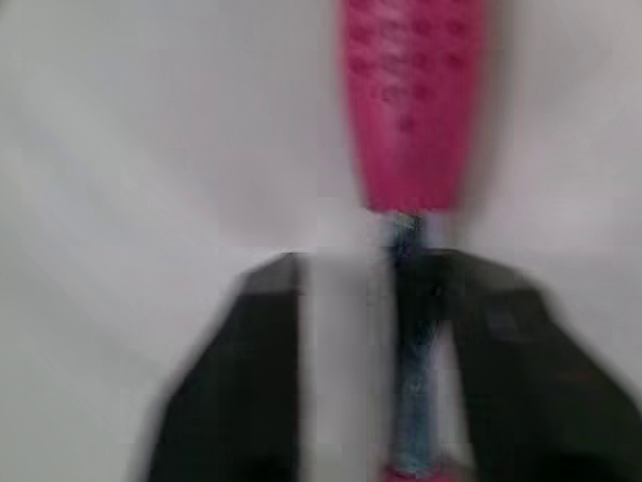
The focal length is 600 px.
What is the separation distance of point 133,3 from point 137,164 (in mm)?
27

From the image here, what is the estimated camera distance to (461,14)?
0.083 m

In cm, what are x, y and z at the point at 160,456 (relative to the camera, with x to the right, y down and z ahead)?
(-1.7, 2.3, 6.4)

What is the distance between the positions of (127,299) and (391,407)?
52 mm

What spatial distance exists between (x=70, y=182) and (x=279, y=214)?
0.039 metres

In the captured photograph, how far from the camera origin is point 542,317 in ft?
0.251

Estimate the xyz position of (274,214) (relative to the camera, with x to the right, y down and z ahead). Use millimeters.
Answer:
(-8, -5, 106)

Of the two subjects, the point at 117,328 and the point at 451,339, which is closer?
the point at 451,339

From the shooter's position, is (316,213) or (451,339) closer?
(451,339)

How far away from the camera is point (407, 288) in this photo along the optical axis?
0.319ft

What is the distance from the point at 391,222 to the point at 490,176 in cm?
1.9

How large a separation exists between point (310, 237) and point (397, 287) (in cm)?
1.8

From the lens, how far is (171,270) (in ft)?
0.364

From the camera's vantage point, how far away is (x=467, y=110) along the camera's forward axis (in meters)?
0.088

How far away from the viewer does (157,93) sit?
10.4cm

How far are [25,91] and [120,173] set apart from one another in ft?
0.072

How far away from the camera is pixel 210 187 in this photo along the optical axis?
0.107 m

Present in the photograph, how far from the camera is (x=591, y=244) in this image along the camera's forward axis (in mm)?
101

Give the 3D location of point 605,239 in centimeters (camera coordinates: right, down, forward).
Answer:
(4.8, 0.0, 10.1)

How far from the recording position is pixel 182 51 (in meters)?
0.102
